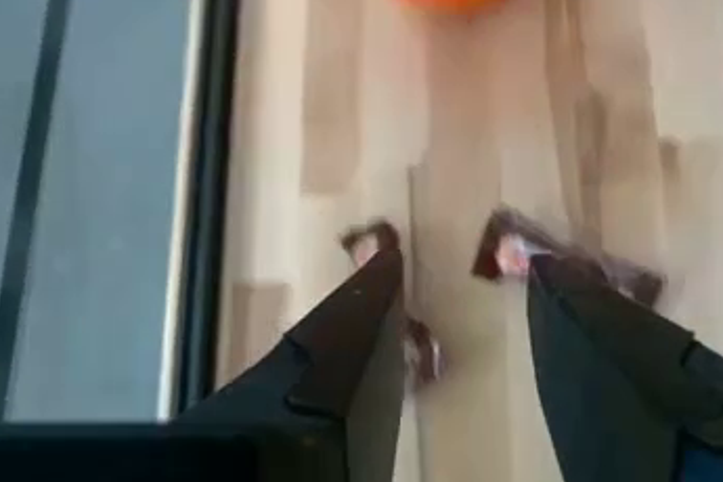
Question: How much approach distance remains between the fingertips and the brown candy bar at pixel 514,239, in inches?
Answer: ~9.1 inches

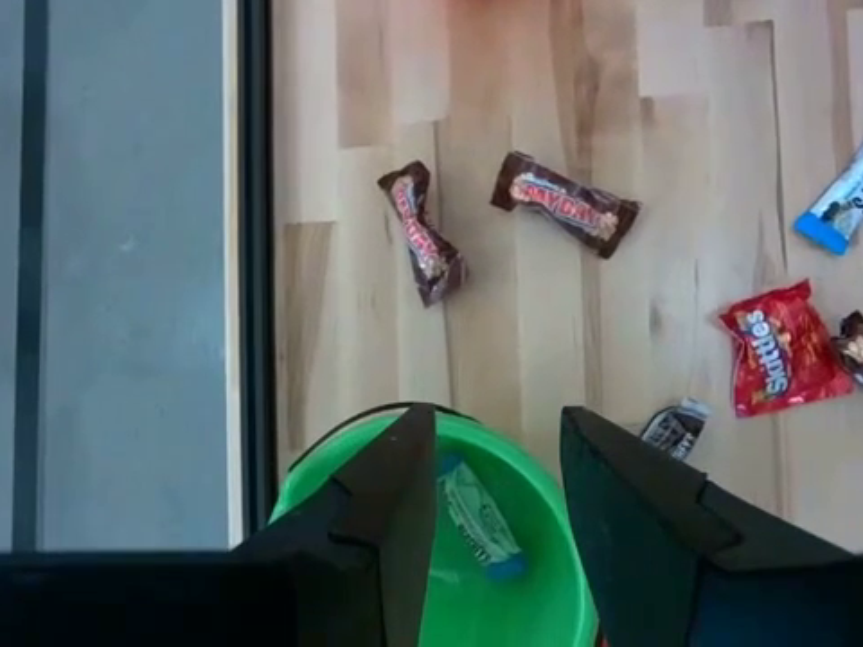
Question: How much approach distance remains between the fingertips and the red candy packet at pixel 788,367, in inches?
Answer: ~9.4 inches

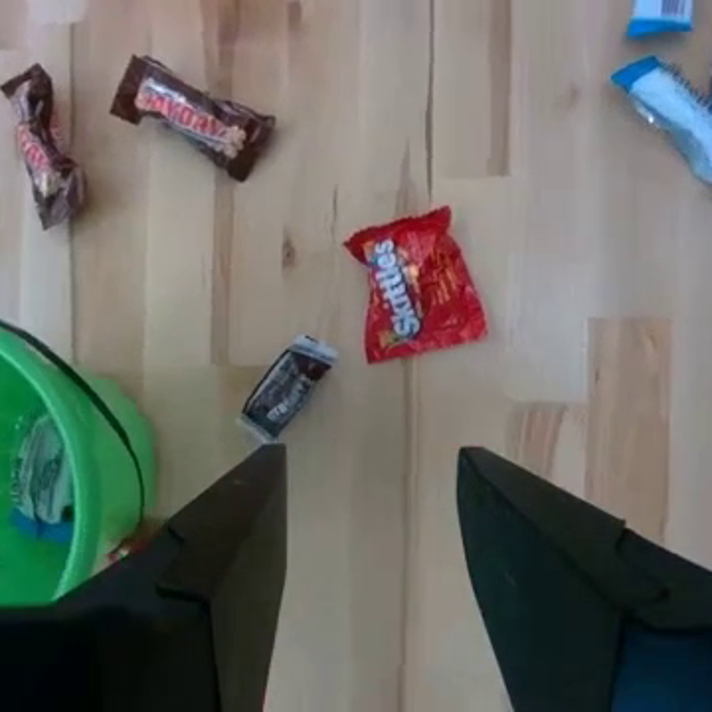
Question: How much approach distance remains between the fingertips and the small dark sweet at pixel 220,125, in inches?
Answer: ~11.8 inches

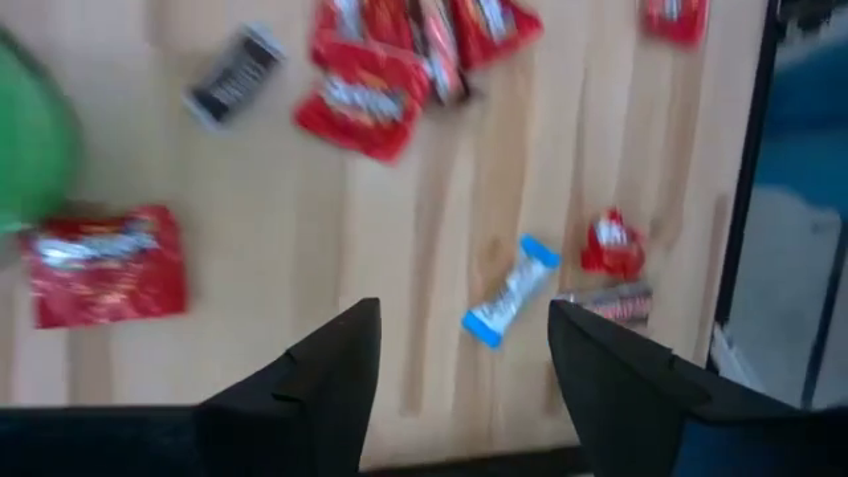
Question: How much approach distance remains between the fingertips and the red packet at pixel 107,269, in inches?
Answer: ~5.5 inches

